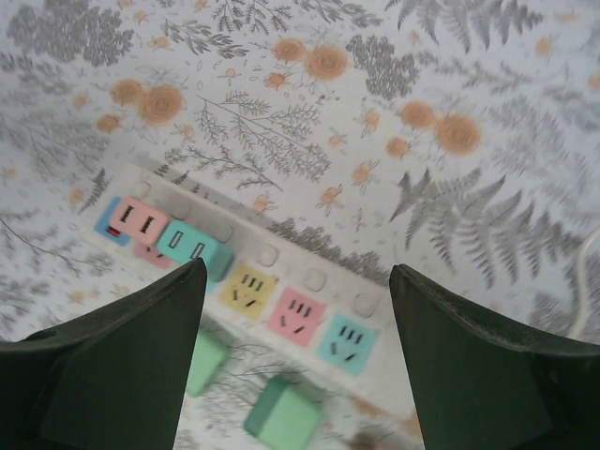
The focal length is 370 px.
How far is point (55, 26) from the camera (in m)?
0.413
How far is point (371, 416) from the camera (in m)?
0.279
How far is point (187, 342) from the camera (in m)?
0.125
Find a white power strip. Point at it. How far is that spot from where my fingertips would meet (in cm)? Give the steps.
Where the fingertips would meet: at (297, 271), depth ≈ 14.9 cm
White power strip: at (332, 323), depth ≈ 27.1 cm
Forward = object depth - fingertip depth = 27.1 - 14.9 = 12.2 cm
Right of the fingertips ≈ 2.4 cm
Down from the fingertips ≈ 5.5 cm
Distance = √(forward² + right² + down²) = √(12.2² + 2.4² + 5.5²) = 13.6 cm
